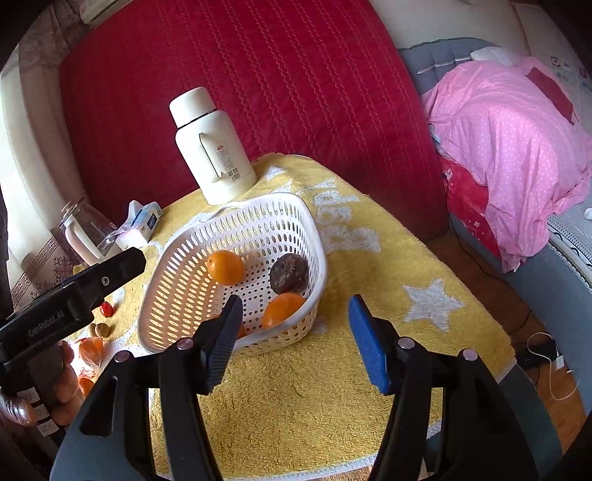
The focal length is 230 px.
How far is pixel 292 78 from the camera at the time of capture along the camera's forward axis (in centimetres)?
77.8

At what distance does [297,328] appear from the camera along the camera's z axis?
0.137 metres

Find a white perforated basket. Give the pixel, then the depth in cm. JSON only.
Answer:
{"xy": [315, 238], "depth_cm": 16.1}

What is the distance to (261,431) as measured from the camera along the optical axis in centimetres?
12.5

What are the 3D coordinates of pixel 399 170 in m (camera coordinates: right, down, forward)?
(0.497, -0.341, 0.942)

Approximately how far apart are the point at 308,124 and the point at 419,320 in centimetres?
89.7

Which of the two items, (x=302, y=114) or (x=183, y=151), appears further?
(x=302, y=114)

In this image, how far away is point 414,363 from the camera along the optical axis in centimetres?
6.3

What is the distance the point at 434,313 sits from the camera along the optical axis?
15.7 cm

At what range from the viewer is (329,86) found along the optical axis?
798 mm

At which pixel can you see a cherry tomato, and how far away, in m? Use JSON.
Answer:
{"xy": [107, 309], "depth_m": 0.288}

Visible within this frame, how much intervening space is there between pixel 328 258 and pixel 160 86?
42.07 inches

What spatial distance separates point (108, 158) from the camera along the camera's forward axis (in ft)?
2.610

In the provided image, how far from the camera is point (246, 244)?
0.261 m

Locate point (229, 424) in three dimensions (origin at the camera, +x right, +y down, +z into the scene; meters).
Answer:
(-0.052, 0.146, 0.135)

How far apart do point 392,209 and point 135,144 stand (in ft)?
4.157

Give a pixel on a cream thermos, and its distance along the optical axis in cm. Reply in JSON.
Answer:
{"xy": [212, 148], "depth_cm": 38.3}

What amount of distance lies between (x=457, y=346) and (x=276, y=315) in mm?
147

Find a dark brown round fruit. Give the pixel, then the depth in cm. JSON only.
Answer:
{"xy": [288, 274], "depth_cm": 20.3}

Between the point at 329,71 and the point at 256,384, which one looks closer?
the point at 256,384

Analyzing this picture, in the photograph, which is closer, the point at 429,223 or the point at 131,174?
the point at 131,174

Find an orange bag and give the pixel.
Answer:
(90, 350)
